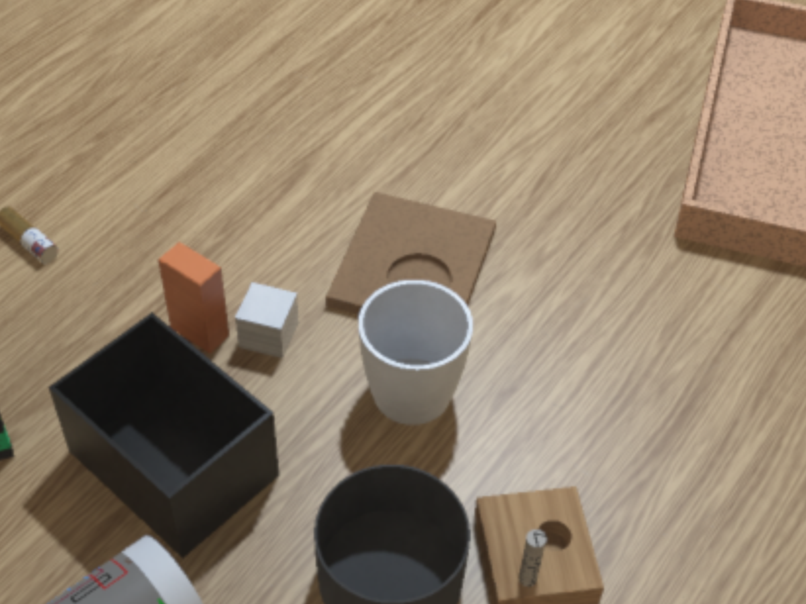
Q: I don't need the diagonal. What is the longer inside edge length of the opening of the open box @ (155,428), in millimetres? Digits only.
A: 95
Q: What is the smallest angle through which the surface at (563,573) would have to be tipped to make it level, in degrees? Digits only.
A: 0
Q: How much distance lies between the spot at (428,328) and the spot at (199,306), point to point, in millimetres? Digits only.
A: 136
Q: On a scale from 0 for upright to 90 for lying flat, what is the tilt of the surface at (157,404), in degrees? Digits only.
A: 90
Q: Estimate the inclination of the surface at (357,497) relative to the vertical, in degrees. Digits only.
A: 1
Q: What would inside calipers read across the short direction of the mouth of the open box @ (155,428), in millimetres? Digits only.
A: 68
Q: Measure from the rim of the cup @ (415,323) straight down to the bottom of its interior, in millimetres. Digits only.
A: 61
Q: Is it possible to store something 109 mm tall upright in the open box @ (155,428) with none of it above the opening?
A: no
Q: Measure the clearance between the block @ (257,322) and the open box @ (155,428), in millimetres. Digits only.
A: 47
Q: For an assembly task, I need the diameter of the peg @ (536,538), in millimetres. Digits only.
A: 10
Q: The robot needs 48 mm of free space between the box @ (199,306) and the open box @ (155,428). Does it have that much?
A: no
